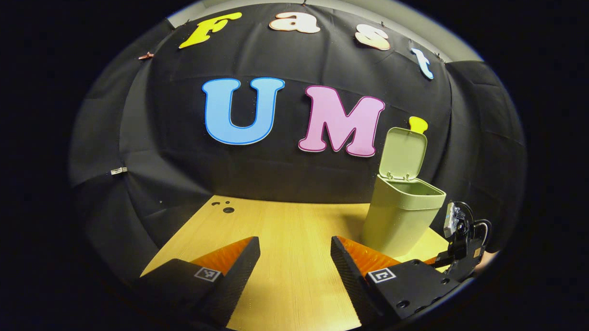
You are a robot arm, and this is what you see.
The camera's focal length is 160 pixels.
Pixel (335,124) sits 57.1 centimetres from the camera.
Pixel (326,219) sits 61.7 centimetres from the camera.
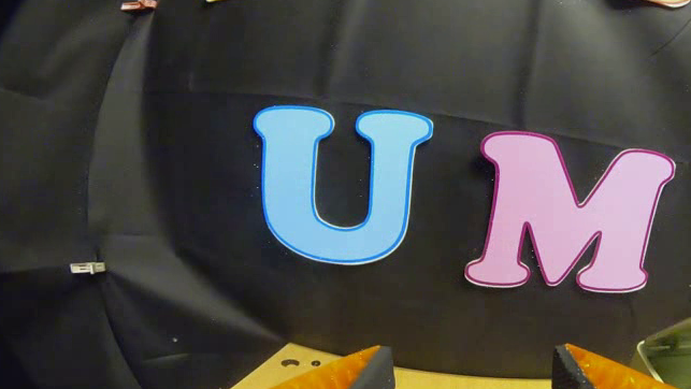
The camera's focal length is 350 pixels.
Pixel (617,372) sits 8.0 centimetres from the camera.
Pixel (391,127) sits 54.5 centimetres from the camera.
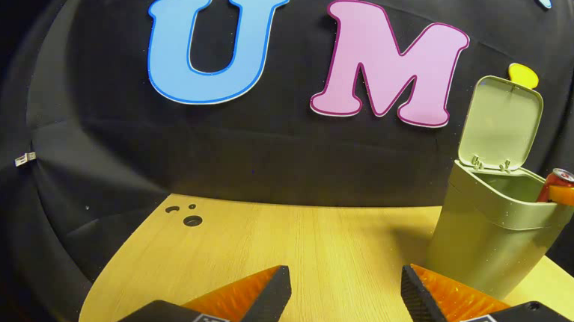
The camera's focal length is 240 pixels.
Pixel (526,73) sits 37.9 centimetres from the camera.
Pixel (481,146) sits 34.2 centimetres from the camera.
